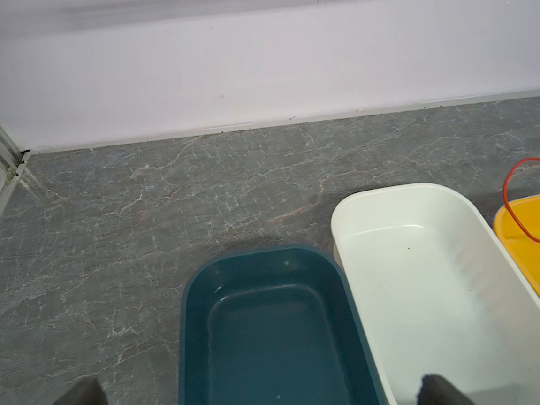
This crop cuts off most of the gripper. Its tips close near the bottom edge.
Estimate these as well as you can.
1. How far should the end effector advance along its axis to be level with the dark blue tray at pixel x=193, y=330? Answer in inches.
about 7.1 in
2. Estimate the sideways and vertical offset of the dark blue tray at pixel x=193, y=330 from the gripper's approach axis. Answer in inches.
2.3 in to the left / 6.0 in down
